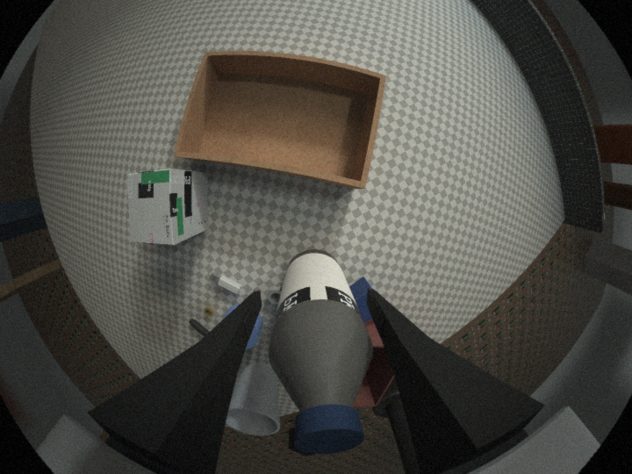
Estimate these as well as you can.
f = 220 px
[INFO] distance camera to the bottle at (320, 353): 10 centimetres
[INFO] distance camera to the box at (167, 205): 15 centimetres
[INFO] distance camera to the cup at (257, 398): 21 centimetres
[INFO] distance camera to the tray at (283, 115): 21 centimetres
